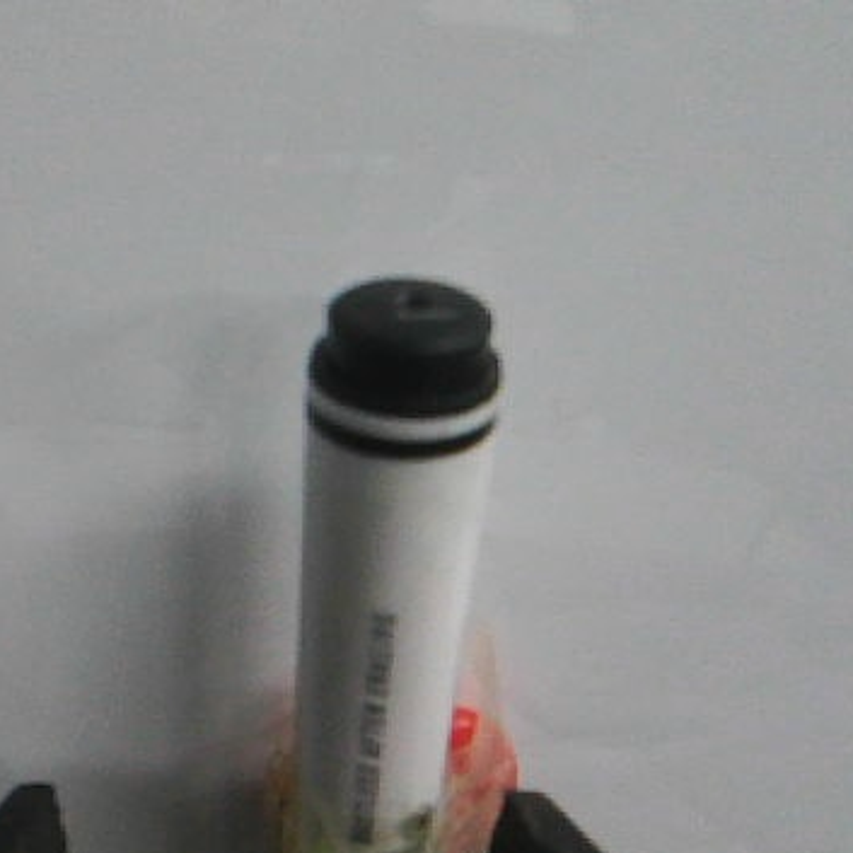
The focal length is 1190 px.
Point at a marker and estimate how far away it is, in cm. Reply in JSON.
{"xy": [404, 363], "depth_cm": 9.2}
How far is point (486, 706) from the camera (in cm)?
14.3
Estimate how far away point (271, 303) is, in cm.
10.6
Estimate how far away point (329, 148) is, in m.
0.099
